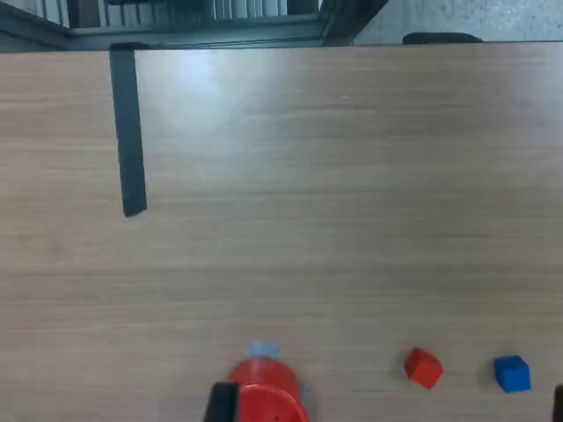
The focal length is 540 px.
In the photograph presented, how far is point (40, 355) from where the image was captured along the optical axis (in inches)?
22.14

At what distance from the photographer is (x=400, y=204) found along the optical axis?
1.740ft

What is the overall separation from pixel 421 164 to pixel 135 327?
0.33 metres

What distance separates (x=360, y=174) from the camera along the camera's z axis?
0.53 m

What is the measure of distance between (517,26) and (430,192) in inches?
40.99

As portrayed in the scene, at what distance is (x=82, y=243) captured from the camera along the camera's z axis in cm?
54.0

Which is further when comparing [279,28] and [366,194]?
[279,28]

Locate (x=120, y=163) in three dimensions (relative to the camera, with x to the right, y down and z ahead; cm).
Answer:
(-15.5, -4.7, 52.5)

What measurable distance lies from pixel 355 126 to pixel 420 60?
8.4cm

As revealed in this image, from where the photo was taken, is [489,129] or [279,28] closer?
[489,129]

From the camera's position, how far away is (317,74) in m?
0.51

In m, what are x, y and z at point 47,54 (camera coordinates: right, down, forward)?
(-0.218, -0.148, 0.507)

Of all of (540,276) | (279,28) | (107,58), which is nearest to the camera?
(107,58)

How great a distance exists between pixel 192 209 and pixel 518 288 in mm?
336

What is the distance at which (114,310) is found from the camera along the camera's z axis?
21.77 inches

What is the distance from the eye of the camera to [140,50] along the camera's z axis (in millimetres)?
507

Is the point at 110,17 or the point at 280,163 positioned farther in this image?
the point at 110,17

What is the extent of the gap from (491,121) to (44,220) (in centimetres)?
44.4

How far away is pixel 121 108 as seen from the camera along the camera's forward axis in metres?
0.52

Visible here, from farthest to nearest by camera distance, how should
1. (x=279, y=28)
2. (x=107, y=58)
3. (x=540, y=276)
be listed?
(x=279, y=28) → (x=540, y=276) → (x=107, y=58)

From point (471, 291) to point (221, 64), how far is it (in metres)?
0.33

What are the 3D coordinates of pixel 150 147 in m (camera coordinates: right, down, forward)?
(-0.126, -0.063, 0.522)

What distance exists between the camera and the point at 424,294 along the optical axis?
1.796 ft
